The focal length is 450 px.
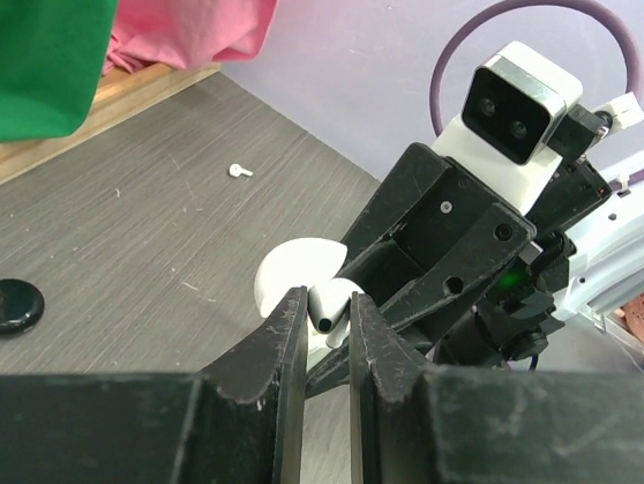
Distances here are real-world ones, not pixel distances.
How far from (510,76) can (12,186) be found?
458 mm

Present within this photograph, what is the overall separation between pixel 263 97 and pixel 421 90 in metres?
0.257

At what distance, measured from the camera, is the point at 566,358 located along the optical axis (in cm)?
65.9

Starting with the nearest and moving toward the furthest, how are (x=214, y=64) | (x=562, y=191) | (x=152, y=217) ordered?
(x=562, y=191) → (x=152, y=217) → (x=214, y=64)

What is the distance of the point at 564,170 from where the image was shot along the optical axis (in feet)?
0.837

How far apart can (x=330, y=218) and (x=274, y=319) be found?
0.518 metres

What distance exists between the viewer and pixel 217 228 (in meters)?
0.525

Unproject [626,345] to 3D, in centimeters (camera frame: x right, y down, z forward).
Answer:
(52.5, 17.9, 75.9)

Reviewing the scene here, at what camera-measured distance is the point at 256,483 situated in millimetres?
63

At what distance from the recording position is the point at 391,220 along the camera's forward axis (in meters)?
0.213

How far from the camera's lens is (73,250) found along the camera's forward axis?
0.429 meters

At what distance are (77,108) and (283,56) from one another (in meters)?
0.391

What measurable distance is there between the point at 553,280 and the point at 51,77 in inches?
18.20

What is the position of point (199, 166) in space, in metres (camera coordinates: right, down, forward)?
(-0.156, -0.095, 0.577)

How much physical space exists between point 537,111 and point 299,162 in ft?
1.691

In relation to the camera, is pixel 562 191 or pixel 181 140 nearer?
pixel 562 191

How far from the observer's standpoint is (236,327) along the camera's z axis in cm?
45.2

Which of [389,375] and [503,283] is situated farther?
[503,283]

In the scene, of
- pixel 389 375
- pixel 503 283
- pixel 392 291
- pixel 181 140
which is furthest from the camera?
pixel 181 140

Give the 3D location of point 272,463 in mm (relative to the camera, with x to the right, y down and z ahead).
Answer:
(-7, 31, 63)

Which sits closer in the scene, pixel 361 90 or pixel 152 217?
pixel 152 217

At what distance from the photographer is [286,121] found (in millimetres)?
738

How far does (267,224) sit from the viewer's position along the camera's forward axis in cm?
56.6
